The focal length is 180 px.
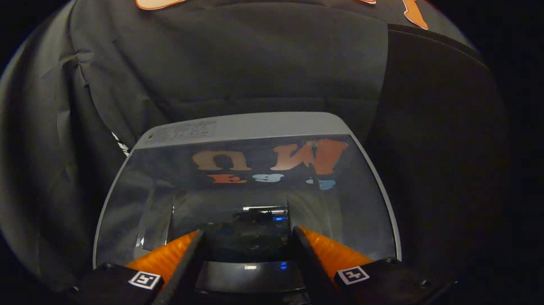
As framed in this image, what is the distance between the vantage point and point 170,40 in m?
0.398

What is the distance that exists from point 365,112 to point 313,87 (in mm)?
244

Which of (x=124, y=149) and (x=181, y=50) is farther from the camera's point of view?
(x=124, y=149)

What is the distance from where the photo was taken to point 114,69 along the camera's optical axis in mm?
406

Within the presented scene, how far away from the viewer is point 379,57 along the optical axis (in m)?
0.456

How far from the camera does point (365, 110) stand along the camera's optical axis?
0.615m

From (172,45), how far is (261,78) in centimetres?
32.8

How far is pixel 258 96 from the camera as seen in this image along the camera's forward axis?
1.911 feet

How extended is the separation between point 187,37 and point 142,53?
18.4cm

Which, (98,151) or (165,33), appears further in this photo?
(98,151)

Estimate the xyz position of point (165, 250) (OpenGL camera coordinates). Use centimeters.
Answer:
(-7.3, -8.2, -9.3)

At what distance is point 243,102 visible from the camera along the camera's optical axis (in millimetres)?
598

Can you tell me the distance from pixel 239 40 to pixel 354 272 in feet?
1.975

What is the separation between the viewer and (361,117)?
639mm

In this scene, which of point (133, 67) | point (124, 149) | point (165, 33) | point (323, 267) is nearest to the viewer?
point (323, 267)

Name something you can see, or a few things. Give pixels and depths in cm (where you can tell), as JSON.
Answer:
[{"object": "black cloth wall", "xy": [231, 59], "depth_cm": 47.9}, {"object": "top-loading washing machine", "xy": [243, 126]}]

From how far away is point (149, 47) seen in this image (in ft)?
1.301

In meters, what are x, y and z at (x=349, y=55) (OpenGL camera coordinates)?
(0.266, 0.364, -0.466)
